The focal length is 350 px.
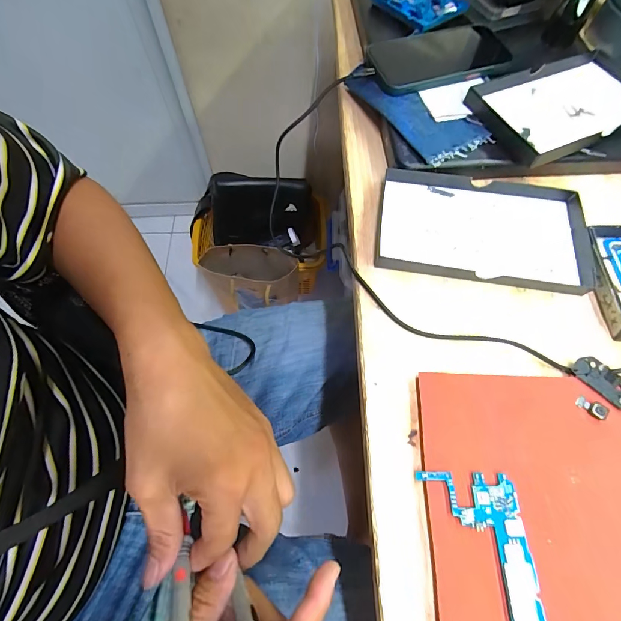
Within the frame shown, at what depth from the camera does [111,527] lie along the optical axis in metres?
0.326

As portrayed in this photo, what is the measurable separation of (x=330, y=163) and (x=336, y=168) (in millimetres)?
20

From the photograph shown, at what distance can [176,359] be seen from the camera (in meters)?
0.208

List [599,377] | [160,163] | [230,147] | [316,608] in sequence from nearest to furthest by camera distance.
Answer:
1. [316,608]
2. [599,377]
3. [230,147]
4. [160,163]

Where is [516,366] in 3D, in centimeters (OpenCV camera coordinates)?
(15.3, 4.1, 26.2)

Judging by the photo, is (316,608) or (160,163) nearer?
(316,608)

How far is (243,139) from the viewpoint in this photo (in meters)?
0.977

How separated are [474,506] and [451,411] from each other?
5.9 centimetres

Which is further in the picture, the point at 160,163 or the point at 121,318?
the point at 160,163

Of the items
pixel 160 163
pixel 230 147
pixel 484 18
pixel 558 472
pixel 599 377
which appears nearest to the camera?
pixel 558 472

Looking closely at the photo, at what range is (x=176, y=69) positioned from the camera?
856mm

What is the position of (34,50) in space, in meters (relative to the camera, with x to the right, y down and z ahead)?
(-0.738, -0.697, 0.948)

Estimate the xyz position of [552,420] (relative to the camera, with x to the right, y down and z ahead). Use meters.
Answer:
(0.168, 0.076, 0.245)

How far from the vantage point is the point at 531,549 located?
0.212m

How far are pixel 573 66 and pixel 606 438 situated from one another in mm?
383

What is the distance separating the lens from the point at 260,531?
0.677ft

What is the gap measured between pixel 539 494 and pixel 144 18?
107.4 cm

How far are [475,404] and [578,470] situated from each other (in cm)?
7.3

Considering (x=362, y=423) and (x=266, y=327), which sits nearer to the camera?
(x=362, y=423)

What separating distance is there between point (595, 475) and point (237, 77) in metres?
0.920

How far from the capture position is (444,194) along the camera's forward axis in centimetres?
33.7

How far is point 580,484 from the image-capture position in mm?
229

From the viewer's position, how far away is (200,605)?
0.191 metres
